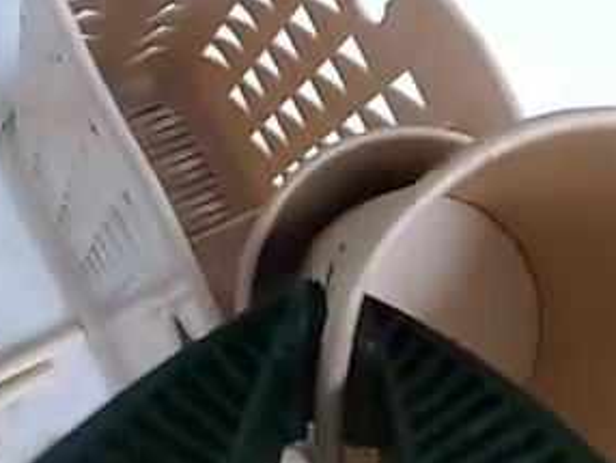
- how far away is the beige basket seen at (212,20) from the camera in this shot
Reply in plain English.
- The depth is 284 mm.
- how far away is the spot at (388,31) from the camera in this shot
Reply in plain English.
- The depth is 224 mm.
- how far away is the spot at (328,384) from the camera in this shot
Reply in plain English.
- The depth is 124 mm.
